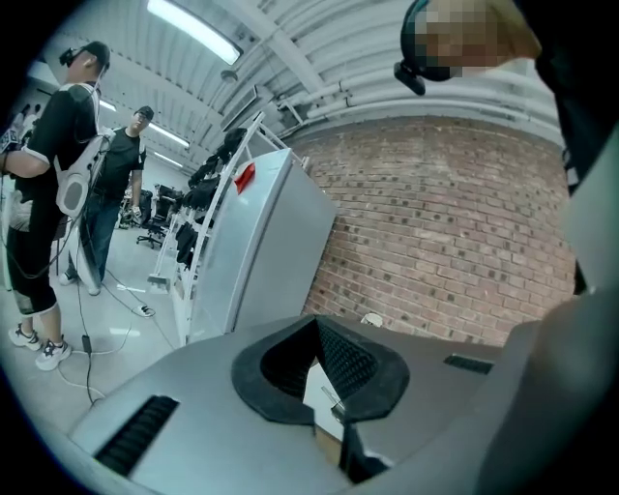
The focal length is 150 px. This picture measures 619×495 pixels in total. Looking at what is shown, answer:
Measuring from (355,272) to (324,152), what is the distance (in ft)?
3.850

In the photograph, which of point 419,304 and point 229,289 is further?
point 419,304

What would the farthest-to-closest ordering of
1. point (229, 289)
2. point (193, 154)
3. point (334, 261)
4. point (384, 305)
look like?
point (193, 154), point (334, 261), point (384, 305), point (229, 289)

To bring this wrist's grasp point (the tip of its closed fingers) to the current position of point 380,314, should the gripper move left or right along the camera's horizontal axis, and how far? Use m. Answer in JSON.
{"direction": "right", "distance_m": 0.365}

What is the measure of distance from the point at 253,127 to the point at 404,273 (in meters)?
1.361

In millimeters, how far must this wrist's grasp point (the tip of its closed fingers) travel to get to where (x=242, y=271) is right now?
492

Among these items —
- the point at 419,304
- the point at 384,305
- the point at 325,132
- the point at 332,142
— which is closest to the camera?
the point at 419,304

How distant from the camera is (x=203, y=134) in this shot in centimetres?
238.2

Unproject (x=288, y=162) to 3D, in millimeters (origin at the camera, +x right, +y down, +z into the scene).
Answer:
(-101, -344, 552)

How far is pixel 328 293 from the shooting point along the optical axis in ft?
3.057

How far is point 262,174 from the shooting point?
1.937 feet

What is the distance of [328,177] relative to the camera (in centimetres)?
118.1

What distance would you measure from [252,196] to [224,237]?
0.820 ft

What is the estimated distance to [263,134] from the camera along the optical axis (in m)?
0.922

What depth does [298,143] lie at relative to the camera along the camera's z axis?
1.610m

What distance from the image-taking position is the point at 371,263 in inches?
32.51

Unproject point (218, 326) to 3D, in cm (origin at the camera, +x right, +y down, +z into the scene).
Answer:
(-41.7, 35.4, 52.6)

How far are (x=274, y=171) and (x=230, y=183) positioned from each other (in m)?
0.518

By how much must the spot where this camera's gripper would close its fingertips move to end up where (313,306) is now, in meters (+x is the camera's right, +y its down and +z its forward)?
(-0.003, 0.371, 0.854)

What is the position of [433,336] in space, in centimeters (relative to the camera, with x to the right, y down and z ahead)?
(60.7, 46.0, 53.7)

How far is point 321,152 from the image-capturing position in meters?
1.314

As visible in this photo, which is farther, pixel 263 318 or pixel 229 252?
pixel 263 318

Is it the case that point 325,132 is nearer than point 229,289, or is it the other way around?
point 229,289

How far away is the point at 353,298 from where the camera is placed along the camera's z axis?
834 millimetres

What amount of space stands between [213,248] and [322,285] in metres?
0.713

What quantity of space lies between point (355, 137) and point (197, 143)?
403.3 centimetres

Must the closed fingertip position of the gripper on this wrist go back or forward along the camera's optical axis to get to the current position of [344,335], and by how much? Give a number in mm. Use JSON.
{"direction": "back", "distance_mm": 33}
